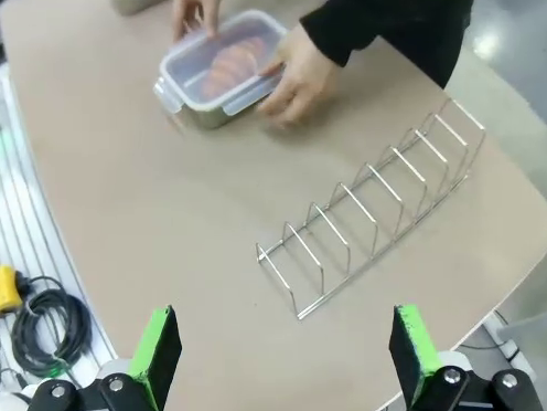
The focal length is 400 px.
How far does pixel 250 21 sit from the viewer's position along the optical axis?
592mm

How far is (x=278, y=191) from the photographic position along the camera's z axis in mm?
527

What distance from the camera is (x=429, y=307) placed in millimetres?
451

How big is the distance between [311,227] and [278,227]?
4.2 cm

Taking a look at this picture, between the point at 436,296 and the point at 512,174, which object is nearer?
the point at 436,296

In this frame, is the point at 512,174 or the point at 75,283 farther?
the point at 75,283

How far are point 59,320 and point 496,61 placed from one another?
2.099 meters

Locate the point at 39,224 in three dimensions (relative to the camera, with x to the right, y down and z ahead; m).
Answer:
(-0.456, 0.041, 0.687)

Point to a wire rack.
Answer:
(374,207)

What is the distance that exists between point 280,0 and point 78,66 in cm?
40.0

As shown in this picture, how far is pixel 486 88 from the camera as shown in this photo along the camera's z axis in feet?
5.419

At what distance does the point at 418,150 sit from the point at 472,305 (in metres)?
0.224

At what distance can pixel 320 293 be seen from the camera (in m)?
0.470

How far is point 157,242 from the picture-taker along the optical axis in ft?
1.679

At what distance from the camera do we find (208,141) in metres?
0.567

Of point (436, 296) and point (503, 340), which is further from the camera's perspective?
point (503, 340)

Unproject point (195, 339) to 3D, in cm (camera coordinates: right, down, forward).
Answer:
(-9.3, 16.2, 45.8)

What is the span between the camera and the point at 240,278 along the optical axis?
0.485 meters
